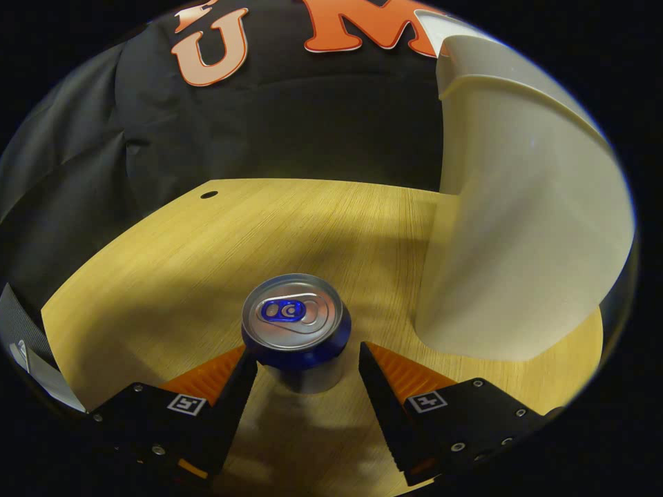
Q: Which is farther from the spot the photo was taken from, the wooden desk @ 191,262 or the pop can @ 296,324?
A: wooden desk
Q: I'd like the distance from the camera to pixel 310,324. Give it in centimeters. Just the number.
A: 10.9
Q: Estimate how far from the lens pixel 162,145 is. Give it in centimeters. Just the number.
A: 48.5
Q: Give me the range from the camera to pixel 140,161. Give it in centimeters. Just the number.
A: 47.1
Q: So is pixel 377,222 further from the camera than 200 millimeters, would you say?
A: yes
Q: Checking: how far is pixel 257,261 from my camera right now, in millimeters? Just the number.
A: 288
